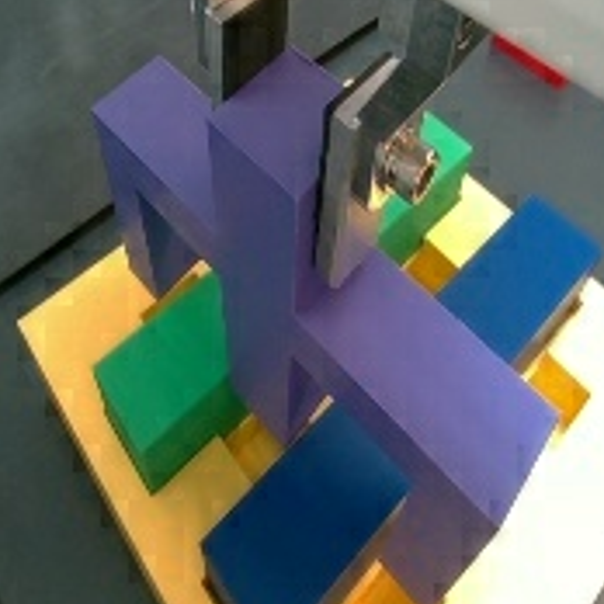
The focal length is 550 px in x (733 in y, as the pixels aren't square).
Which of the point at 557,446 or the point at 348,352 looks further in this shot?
the point at 557,446

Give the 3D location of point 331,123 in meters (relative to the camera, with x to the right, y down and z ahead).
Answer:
(0.006, -0.028, 0.114)

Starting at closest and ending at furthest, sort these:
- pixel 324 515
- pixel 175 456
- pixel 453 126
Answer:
pixel 324 515
pixel 175 456
pixel 453 126

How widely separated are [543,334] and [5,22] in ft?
1.067

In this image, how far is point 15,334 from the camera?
31.1cm

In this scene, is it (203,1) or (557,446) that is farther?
(557,446)

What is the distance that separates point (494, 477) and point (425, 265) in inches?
6.76

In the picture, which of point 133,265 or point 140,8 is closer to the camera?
point 133,265

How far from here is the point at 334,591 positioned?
18.1 centimetres

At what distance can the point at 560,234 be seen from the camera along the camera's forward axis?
0.257 meters

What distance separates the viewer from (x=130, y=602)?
0.243 metres

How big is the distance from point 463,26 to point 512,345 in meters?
0.149

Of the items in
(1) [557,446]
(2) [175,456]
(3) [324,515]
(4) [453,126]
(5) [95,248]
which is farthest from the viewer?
(4) [453,126]

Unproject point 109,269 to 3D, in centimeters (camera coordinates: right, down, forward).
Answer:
(-9.8, -1.3, 26.9)

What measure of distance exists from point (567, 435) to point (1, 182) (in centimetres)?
32.3

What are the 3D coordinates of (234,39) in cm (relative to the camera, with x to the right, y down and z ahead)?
(-1.7, -4.8, 13.1)

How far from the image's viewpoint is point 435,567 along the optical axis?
0.162m

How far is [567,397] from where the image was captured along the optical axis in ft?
0.853

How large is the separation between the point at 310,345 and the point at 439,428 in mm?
37

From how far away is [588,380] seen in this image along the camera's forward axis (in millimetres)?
253

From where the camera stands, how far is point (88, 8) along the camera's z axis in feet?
1.127

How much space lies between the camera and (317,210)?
13.0 centimetres

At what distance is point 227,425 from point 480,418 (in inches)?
4.80
